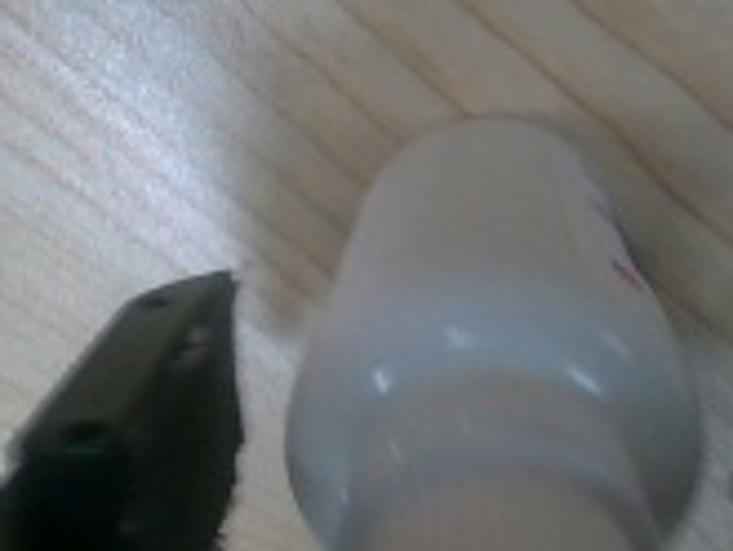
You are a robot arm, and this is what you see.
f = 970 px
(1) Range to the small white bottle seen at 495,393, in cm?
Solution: Depth: 6.4 cm.
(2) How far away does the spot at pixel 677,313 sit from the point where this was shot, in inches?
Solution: The depth is 4.6 in.
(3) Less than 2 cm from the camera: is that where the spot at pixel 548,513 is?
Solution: no
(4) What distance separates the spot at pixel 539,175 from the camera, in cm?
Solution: About 8.3 cm.
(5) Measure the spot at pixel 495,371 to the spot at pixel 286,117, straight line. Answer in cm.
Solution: 5.7 cm or so.
